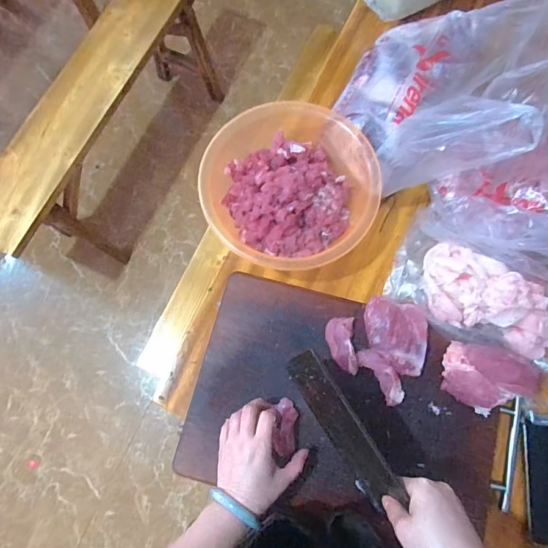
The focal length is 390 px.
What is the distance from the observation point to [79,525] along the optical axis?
3.572ft

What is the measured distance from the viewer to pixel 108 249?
125.7 centimetres

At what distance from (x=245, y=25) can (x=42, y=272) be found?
1147mm

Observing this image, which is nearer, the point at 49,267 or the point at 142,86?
the point at 49,267

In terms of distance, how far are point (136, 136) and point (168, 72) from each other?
26.3cm

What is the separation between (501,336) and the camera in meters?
0.548

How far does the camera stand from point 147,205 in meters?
1.318

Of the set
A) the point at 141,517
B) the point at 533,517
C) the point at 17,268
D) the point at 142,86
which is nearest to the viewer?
the point at 533,517

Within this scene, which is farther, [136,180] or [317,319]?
[136,180]

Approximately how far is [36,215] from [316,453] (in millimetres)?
795

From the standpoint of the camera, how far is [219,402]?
51.8cm

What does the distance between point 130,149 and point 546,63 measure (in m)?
1.283

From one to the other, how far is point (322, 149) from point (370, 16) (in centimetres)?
29.9

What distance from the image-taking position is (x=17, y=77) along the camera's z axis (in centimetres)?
136.7

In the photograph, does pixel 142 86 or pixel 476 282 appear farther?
pixel 142 86

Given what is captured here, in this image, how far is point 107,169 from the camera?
1.335 meters

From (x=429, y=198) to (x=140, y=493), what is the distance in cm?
110.0

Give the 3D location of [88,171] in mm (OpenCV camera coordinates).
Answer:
(-610, -336, 1285)

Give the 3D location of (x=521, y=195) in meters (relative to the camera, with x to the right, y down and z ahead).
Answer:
(0.334, -0.106, 0.528)

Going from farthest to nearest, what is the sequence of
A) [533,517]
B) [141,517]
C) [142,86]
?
[142,86], [141,517], [533,517]

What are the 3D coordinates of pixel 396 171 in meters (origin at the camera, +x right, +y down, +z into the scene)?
(0.167, -0.139, 0.531)

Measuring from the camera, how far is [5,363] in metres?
1.174

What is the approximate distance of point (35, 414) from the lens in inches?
45.33
